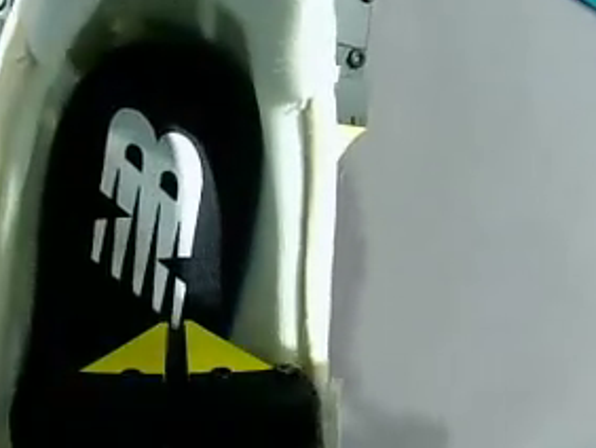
In this image, the depth of the insole located at (x=149, y=208) is roughly 12 centimetres.
Measured from the camera, the closer of the spot at (x=459, y=430) and the spot at (x=108, y=191) is the spot at (x=108, y=191).
In the comparison between the spot at (x=195, y=168) and the spot at (x=510, y=381), the closer to the camera is the spot at (x=195, y=168).
The distance from the camera to the spot at (x=377, y=9) is 18 centimetres.
The straight-line distance between the spot at (x=510, y=381) and the spot at (x=195, y=168) is 24 centimetres.
